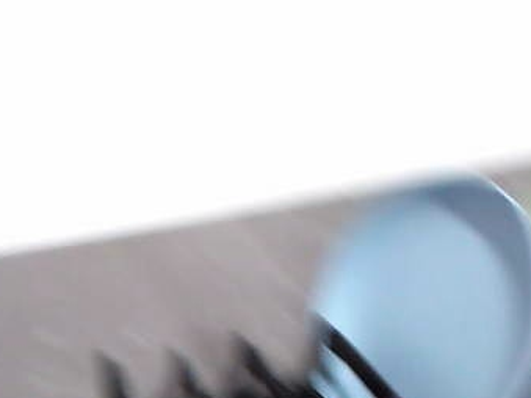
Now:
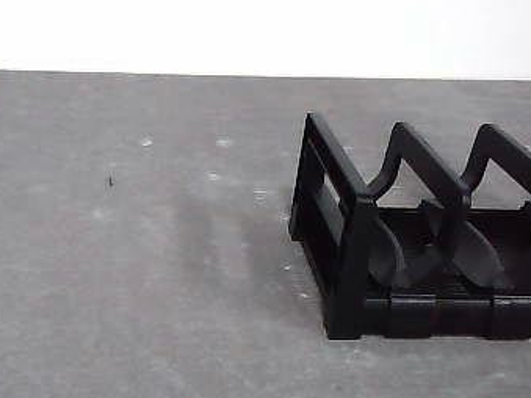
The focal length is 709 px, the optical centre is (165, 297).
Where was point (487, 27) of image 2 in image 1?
[254, 162]
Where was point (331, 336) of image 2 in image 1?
out of view
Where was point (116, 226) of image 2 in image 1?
out of view
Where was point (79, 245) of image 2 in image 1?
out of view
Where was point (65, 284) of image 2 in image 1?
out of view
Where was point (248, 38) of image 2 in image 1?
[52, 208]
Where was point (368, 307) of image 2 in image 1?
out of view
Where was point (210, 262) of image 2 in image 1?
out of view
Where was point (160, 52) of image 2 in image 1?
out of view
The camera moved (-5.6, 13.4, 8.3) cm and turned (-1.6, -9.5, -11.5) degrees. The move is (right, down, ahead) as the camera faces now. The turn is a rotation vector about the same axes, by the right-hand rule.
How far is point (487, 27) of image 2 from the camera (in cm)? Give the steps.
Same point in image 1: (254, 162)
Lens distortion: small
Without the rotation = (254, 162) rotated by (1.6, 9.5, 11.5) degrees = (406, 169)
Shift in y = 169 - 27 = 142 px
Pixels from centre = 169 - 297 = -128 px
Depth = (focal length * move down - pixels from centre * move ahead) / shift = (709 * 13.4 - (-128) * 8.3) / 142 = (9500.6 - (-1062.4)) / 142 = 10563 / 142 = 74.4 cm
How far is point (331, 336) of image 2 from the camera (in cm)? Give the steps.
Same point in image 1: out of view, so can't triangulate
Estimated depth: about 36.4 cm
